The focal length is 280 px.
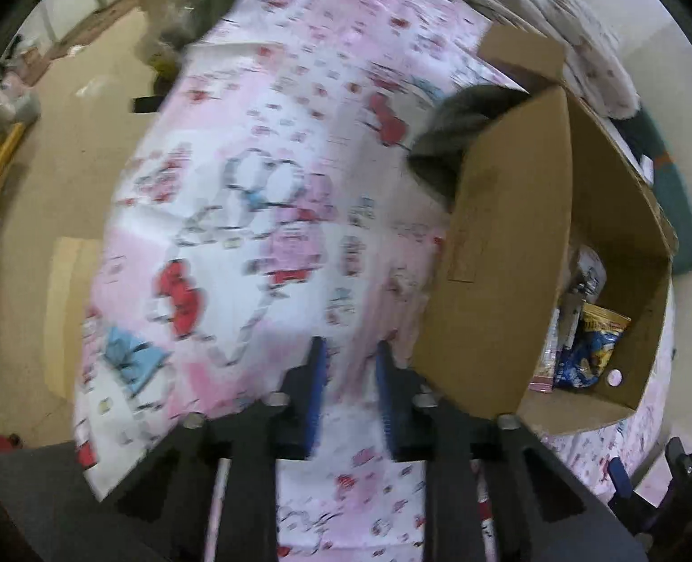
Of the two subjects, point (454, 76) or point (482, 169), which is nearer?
point (482, 169)

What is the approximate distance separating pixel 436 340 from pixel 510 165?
114mm

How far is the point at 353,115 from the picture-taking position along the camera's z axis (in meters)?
0.199

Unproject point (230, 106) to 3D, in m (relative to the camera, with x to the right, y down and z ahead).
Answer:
(-0.094, -0.141, 0.177)

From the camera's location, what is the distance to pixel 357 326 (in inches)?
6.67

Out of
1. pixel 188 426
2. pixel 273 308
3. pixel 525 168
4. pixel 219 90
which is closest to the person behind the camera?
pixel 188 426

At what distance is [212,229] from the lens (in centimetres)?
15.8

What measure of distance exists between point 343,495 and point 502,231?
0.634 feet

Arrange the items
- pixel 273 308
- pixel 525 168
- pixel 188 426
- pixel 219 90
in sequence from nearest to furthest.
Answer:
1. pixel 188 426
2. pixel 525 168
3. pixel 273 308
4. pixel 219 90

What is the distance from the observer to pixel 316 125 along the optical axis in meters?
0.190

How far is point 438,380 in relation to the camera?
5.64 inches

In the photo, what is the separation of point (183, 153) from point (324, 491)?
0.846 ft

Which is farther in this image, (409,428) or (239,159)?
(239,159)

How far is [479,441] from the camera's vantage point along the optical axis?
0.065m

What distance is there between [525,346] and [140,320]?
0.205 m

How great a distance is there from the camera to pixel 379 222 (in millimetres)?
191

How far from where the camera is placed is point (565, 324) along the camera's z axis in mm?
195

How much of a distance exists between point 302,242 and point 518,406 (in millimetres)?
148

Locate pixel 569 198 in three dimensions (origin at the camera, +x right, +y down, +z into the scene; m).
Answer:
(0.097, -0.035, 0.086)

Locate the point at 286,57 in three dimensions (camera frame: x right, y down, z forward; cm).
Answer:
(-5.7, -21.1, 19.4)

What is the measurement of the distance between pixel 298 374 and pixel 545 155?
0.152 m

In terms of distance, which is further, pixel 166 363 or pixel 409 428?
pixel 166 363

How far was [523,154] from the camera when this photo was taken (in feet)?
0.387
